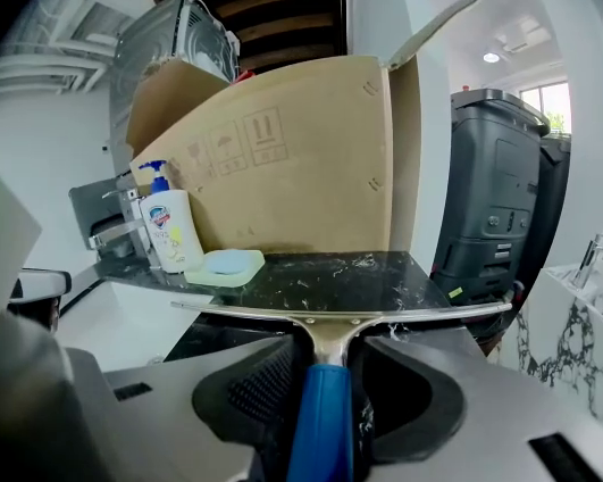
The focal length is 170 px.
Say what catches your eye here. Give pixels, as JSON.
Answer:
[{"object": "blue handle", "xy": [318, 438]}, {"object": "long metal blade", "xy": [343, 317]}, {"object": "dark bin", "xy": [502, 226]}]

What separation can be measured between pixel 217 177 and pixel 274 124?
12.4 centimetres

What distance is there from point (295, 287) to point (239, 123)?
23.6 centimetres

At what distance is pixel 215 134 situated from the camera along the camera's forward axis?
228mm

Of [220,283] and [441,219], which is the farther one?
[441,219]

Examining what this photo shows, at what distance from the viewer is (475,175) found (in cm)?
44.5

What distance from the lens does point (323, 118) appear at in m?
0.200

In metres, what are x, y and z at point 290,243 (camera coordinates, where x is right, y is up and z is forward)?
(-0.021, -0.005, 0.313)

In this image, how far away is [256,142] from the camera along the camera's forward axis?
0.227 m

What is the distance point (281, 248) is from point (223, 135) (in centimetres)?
20.8

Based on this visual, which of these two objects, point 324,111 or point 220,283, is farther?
point 220,283

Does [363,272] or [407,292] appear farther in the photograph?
[363,272]

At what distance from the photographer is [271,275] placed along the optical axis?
0.844 ft

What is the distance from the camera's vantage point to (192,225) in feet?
0.985

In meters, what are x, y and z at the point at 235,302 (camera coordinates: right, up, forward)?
(-0.085, -0.078, 0.208)

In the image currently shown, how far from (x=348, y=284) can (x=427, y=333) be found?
98 mm

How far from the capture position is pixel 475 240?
50.9 cm

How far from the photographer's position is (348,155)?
22.0 cm
